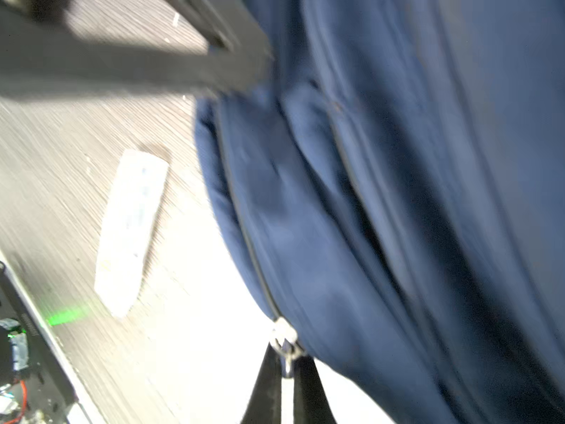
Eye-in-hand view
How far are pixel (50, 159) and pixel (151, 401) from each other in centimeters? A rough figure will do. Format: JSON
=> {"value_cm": 27}
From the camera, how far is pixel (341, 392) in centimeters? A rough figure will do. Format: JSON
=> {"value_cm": 16}
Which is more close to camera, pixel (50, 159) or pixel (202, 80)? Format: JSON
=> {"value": "pixel (202, 80)"}
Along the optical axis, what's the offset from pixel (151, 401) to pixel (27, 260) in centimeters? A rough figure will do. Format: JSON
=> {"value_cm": 8}
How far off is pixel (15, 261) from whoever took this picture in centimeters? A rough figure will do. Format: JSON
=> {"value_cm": 31}
